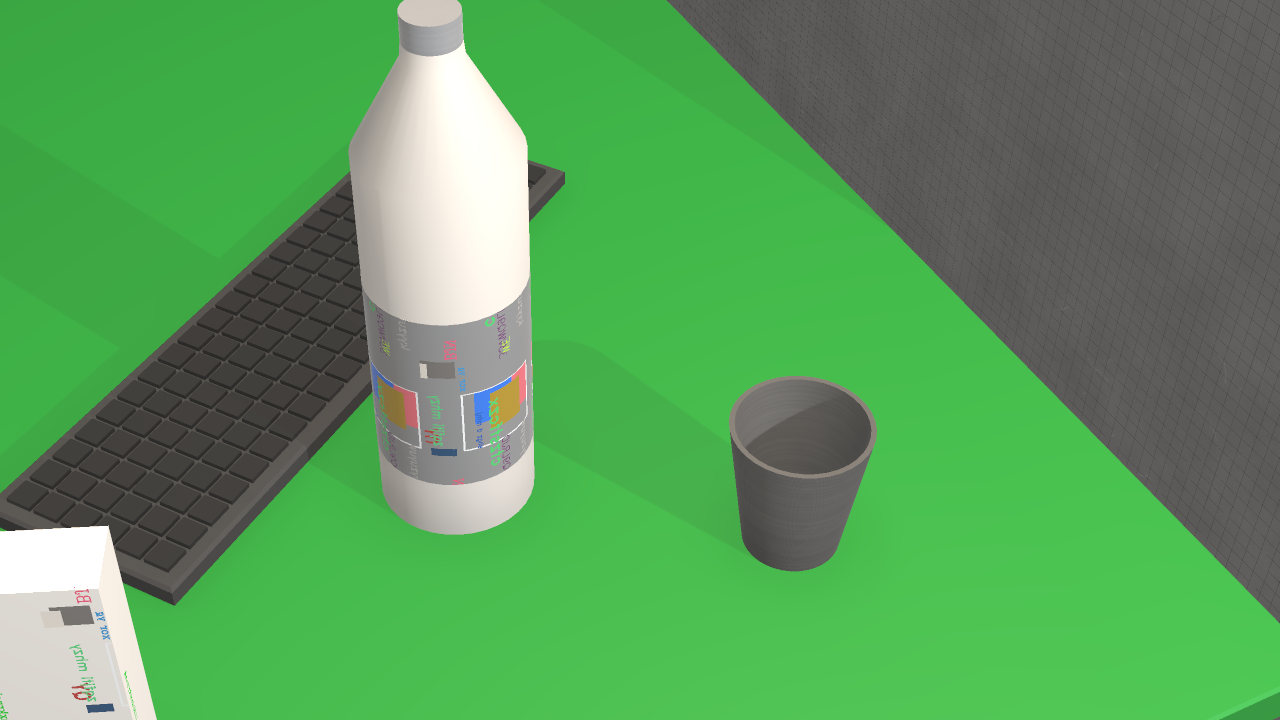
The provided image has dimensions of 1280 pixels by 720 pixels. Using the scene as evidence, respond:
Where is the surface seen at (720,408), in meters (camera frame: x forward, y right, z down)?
(1.105, 0.049, 0.029)

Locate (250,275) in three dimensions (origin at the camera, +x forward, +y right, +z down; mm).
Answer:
(1162, -248, -54)

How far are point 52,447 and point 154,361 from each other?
0.085 m

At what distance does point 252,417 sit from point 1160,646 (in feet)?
1.727

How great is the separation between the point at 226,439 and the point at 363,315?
0.133m

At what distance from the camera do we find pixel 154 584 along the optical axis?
97.4 centimetres

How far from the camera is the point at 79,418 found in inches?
42.74

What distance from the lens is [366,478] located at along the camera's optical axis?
105.4 centimetres

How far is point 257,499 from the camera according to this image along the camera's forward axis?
1.022 metres

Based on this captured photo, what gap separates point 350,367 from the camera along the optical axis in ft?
3.607

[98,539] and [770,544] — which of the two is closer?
[98,539]

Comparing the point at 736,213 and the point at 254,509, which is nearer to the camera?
the point at 254,509

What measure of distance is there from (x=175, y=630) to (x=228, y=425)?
140 mm

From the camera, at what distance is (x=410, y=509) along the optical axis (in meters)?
1.019

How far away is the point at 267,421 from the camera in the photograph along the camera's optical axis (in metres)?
1.063

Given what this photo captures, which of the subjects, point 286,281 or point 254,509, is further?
point 286,281

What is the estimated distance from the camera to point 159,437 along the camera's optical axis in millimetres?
1051
